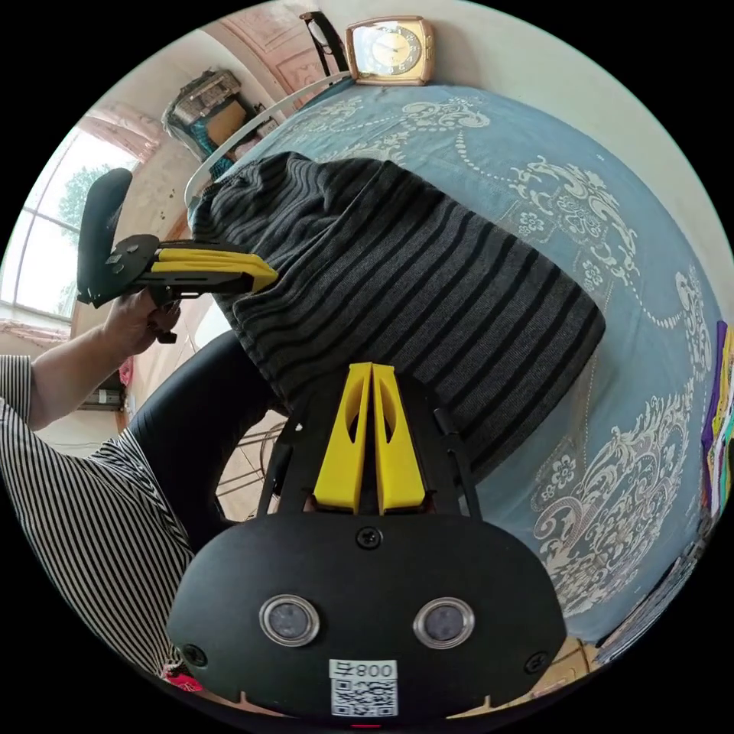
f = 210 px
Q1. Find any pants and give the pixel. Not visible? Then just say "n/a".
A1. (413, 260)

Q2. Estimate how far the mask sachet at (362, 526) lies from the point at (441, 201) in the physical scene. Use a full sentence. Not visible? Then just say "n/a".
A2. n/a

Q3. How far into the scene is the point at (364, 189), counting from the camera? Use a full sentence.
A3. The distance from the camera to the point at (364, 189) is 22.5 cm.

